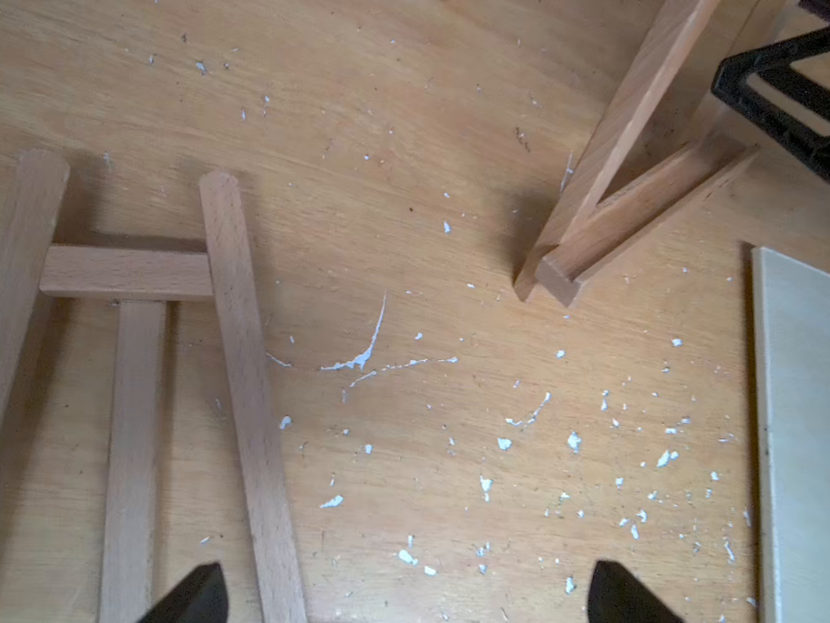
The light wooden base strip at <128, 557> — how far ahead of the fingertips along the approach axis (centimetres)?
5.8 cm
Does the light wooden base strip at <128, 557> appear on the left or right relative to the tool tip?
left
